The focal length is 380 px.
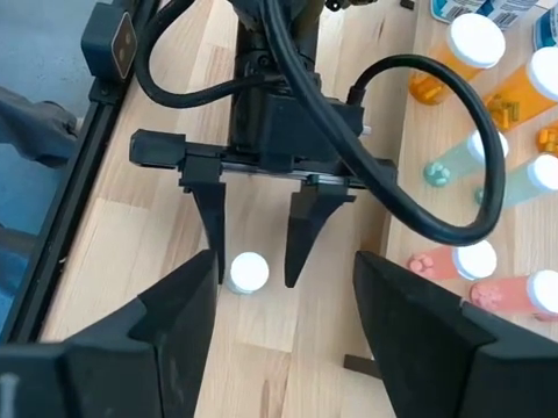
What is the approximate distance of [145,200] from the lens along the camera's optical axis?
1.032 ft

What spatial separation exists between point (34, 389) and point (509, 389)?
59 mm

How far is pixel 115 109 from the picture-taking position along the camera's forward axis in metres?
0.330

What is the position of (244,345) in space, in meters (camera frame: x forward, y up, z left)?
(0.300, -0.109, 0.028)

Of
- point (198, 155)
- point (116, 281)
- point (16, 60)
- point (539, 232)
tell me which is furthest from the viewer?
point (16, 60)

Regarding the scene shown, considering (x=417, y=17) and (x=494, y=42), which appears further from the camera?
(x=417, y=17)

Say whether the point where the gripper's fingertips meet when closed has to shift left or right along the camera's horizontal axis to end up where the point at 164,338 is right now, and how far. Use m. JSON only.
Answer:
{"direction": "left", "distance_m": 0.020}

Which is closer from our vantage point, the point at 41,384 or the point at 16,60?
the point at 41,384

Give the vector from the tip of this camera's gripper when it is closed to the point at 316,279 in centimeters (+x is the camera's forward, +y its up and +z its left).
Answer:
(22.0, -4.2, -3.1)

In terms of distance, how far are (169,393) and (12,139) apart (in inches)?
37.31

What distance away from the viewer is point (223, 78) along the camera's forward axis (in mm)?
366

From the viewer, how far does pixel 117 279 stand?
0.291 meters

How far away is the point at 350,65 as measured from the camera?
0.405 meters

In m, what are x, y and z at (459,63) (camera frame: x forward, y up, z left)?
(0.300, 0.111, -0.137)

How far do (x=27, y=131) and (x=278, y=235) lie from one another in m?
0.760

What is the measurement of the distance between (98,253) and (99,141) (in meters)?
0.099

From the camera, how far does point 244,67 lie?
24.5cm

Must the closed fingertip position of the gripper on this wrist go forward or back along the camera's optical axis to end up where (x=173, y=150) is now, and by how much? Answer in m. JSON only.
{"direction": "forward", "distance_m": 0.115}

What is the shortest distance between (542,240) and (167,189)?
32.4cm

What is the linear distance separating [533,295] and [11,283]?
0.792 metres

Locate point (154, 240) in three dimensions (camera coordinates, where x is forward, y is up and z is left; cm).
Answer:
(30.6, -2.6, 10.4)

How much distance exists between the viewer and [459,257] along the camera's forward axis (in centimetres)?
24.6

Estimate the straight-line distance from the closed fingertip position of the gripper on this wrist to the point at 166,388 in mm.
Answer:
52

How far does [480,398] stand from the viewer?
60 mm

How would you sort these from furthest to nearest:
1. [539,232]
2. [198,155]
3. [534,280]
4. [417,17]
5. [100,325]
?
1. [417,17]
2. [539,232]
3. [534,280]
4. [198,155]
5. [100,325]

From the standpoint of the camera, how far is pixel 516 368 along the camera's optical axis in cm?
5.3

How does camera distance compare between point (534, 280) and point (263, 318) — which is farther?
point (263, 318)
